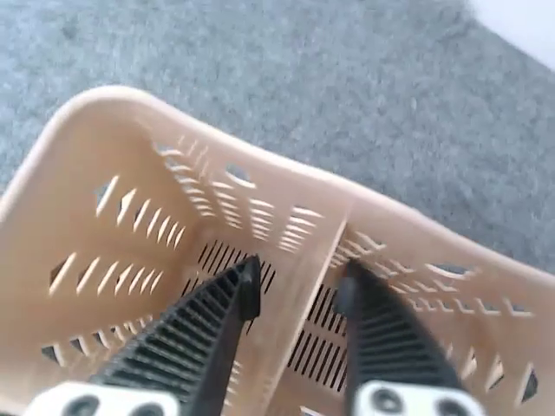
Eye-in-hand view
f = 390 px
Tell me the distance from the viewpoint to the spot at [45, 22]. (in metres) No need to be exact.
roughly 0.27 metres
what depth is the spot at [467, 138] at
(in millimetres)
roughly 265 millimetres
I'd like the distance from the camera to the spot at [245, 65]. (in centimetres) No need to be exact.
roughly 27 centimetres
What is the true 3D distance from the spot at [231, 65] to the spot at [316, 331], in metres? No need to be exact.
roughly 0.18 metres
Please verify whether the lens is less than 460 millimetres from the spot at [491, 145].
yep
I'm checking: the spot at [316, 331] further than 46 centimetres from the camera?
nope
